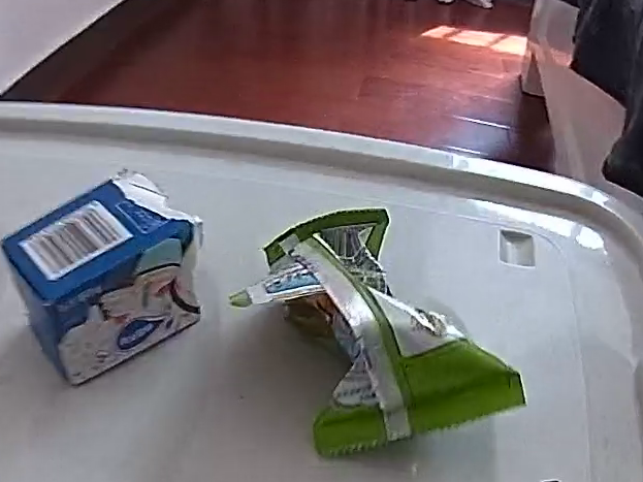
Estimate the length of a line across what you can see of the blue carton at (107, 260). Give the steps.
True size ~ 7.3 cm
Edge pixels: (74, 199), (153, 345)
Apparent size = sqrt((153 - 74)**2 + (345 - 199)**2) = 166 px
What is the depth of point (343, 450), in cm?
23.9
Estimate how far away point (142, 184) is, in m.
0.275
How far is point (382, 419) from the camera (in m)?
0.229
